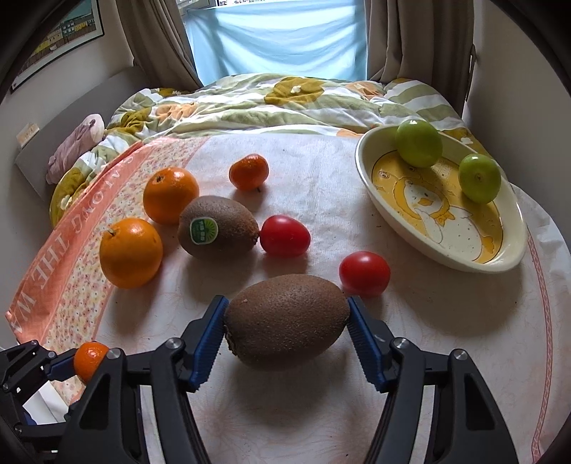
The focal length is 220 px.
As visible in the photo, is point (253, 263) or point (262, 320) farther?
point (253, 263)

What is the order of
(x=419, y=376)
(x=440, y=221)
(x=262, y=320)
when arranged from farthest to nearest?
(x=440, y=221) > (x=262, y=320) > (x=419, y=376)

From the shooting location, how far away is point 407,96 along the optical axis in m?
0.700

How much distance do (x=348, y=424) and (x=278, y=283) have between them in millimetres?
98

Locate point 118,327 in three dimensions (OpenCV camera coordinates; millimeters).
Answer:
(-145, 72, 138)

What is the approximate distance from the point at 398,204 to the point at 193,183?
18.6 cm

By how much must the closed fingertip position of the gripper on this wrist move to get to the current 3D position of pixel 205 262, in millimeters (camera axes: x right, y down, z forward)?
(-66, -22, 38)

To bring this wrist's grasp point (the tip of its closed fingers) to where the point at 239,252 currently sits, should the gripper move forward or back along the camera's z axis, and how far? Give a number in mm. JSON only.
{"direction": "forward", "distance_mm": 21}

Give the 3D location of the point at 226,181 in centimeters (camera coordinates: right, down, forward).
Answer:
(-6.3, -6.6, 22.1)

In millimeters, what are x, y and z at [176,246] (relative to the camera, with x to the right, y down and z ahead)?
(-98, 2, 179)

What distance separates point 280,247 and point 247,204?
2.77 inches

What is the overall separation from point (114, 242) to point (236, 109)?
0.833m

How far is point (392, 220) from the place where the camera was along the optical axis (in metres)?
0.137

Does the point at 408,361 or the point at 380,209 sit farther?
the point at 380,209

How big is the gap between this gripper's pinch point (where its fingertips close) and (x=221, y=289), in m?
0.053

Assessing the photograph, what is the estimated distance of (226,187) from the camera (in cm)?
21.5

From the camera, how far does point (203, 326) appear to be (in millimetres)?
87

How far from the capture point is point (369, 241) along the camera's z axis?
0.535 feet

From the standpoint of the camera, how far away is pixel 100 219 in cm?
22.1

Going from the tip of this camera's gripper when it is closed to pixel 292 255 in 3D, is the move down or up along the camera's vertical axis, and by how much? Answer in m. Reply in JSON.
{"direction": "up", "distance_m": 0.029}

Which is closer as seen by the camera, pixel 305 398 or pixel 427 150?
pixel 305 398

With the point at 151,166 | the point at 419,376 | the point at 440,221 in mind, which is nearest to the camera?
the point at 419,376

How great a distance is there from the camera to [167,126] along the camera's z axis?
0.763m

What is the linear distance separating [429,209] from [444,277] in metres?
0.066

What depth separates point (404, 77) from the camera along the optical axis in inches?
28.64

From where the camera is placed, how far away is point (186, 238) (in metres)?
0.143

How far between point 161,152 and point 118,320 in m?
0.269
